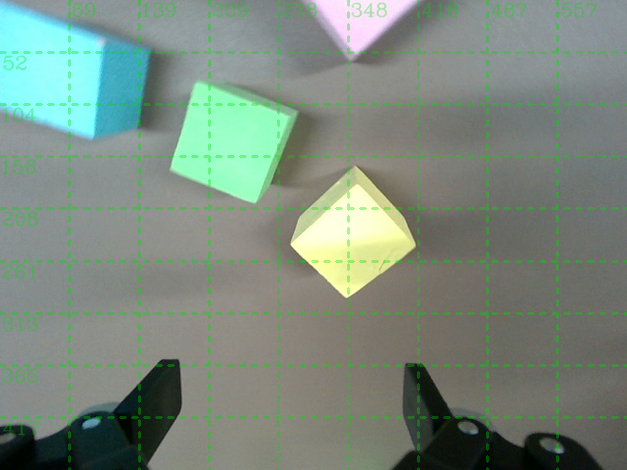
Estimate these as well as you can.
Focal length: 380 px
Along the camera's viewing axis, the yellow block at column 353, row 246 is 26.0 centimeters out.
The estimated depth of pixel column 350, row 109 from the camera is 28.2 centimeters.
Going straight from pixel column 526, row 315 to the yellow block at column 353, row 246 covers 19.5 centimeters.
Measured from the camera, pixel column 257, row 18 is 26.2 centimeters away.
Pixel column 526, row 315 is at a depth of 34.2 centimeters.
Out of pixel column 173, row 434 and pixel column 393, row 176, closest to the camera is pixel column 393, row 176.
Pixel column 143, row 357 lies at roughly 37.6 centimeters from the camera.
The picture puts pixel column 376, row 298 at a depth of 34.1 centimeters.
